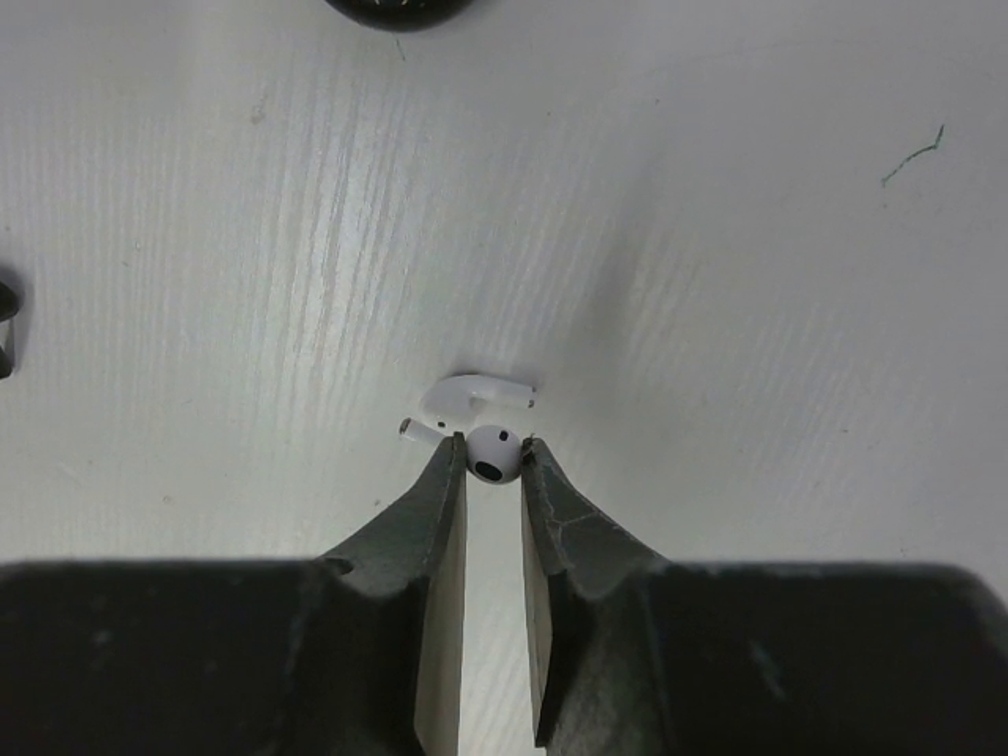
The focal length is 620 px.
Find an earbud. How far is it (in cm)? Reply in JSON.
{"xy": [449, 405], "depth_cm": 17.7}
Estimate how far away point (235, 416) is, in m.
0.186
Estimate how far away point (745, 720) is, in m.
0.029
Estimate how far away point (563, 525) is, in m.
0.091
